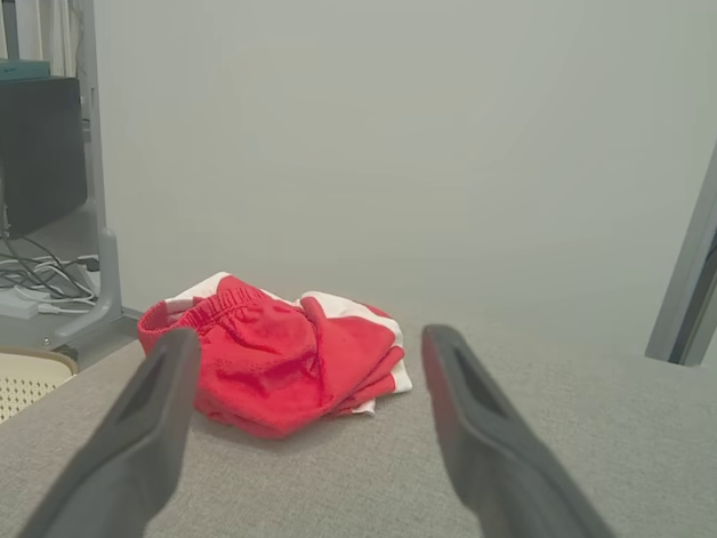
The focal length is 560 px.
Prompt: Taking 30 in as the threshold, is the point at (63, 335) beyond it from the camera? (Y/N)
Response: Y

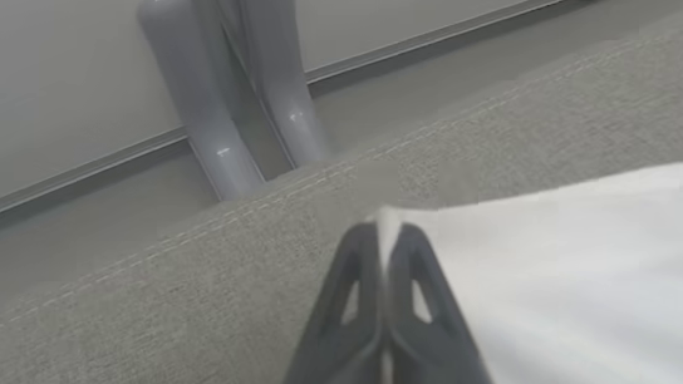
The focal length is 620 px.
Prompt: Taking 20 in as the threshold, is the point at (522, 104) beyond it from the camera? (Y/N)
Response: N

